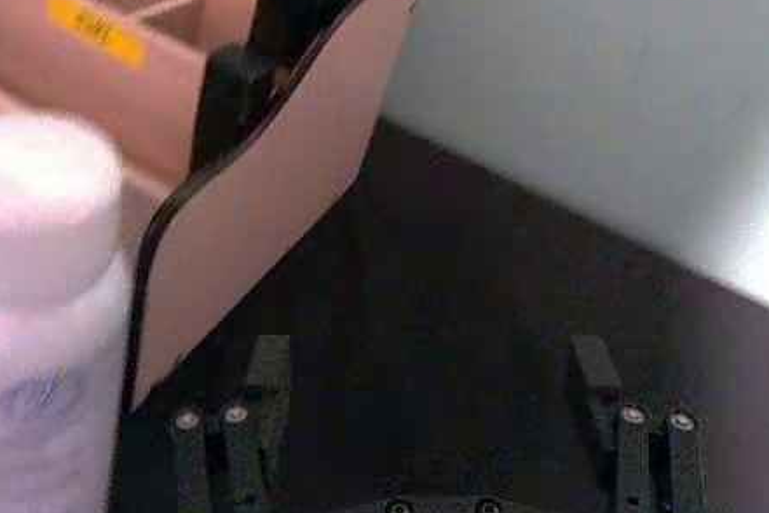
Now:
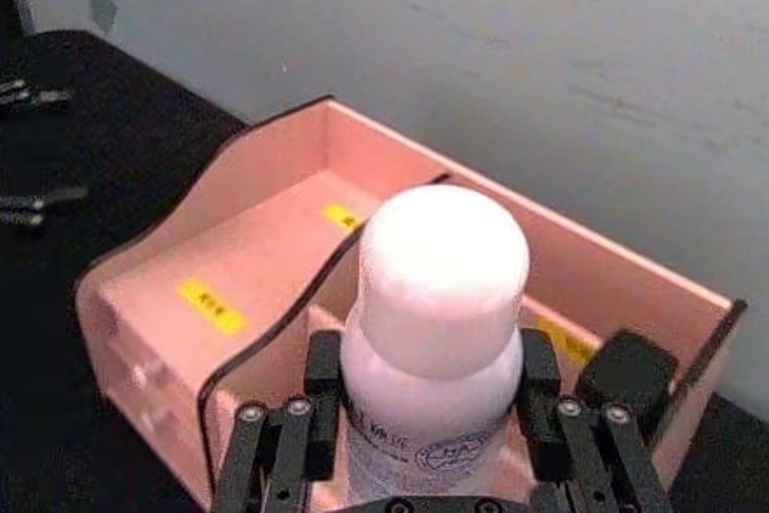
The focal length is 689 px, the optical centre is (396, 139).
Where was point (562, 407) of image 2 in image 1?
on the gripper
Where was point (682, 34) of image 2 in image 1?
out of view
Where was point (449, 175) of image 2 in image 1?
out of view
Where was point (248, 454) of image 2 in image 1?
on the gripper
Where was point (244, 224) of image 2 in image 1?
out of view
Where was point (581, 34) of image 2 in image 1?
out of view
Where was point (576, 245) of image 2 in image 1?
out of view
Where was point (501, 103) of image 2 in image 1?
out of view
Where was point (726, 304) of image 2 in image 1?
out of view
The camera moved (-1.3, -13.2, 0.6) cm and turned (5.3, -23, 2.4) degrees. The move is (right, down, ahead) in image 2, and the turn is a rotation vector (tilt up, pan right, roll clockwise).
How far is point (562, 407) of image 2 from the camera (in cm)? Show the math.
Same point in image 1: it moves with the camera, so can't triangulate
Estimated depth ≈ 13.9 cm
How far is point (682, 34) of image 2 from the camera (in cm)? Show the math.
Same point in image 1: out of view, so can't triangulate
Estimated depth ≈ 37.5 cm
